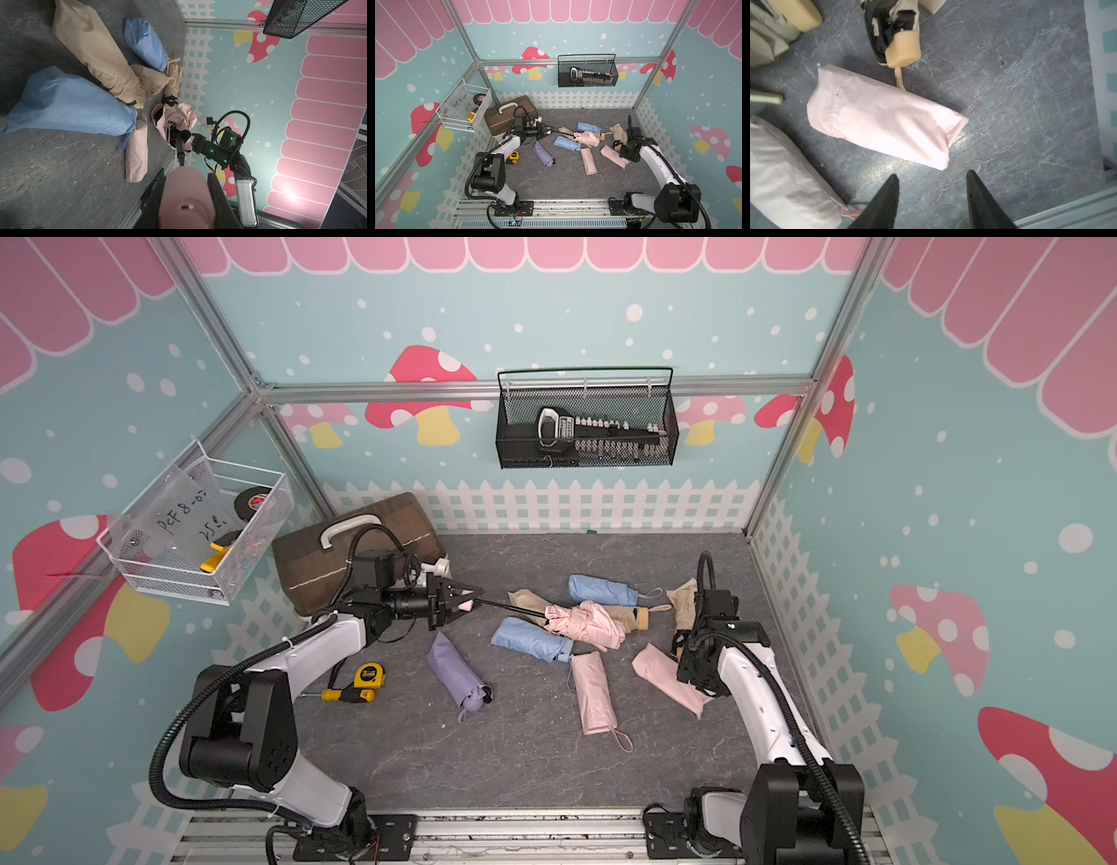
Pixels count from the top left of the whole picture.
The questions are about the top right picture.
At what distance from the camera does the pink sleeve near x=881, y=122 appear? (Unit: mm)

roughly 164 millimetres

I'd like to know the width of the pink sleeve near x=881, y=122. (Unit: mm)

roughly 84 millimetres

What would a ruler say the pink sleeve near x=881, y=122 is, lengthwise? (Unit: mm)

roughly 185 millimetres

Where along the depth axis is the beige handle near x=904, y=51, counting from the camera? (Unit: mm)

roughly 127 millimetres

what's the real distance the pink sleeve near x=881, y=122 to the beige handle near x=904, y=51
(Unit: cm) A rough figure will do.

roughly 9 centimetres

